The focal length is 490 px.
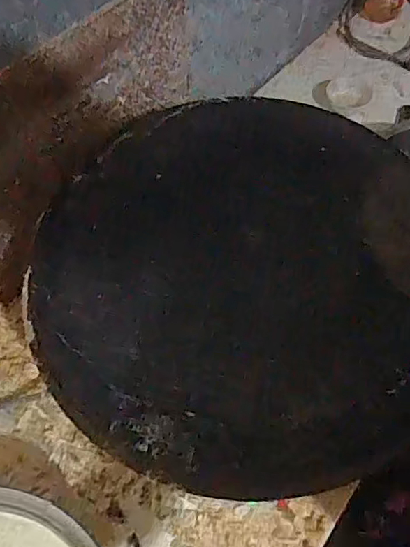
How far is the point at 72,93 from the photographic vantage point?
0.707 m

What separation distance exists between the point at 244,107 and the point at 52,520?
603 mm

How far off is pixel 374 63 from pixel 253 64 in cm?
31.9

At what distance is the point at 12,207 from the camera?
757 millimetres

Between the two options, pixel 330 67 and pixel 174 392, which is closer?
pixel 174 392

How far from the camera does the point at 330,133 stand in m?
0.724

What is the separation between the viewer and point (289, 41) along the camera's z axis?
1.094 metres

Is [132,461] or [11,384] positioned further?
[11,384]

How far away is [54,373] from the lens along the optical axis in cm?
56.1

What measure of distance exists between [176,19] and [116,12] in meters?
0.152

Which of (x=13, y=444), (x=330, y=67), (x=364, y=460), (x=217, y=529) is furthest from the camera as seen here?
(x=330, y=67)

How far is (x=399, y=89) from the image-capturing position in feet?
3.643

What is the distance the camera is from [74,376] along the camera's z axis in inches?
21.74

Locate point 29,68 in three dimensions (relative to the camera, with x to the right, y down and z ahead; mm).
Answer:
(-222, -262, 631)

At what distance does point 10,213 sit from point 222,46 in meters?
0.507

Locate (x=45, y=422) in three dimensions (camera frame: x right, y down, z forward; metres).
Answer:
(-0.245, 0.227, 0.818)

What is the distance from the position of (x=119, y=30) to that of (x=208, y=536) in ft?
2.394

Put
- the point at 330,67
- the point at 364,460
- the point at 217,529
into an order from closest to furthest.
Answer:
the point at 364,460 < the point at 217,529 < the point at 330,67

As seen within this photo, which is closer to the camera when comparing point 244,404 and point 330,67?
point 244,404

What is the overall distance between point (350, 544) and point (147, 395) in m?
0.750

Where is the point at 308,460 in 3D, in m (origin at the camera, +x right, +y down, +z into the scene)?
(0.105, 0.186, 0.509)

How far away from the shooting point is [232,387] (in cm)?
54.1

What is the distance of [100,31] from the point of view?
67.3cm
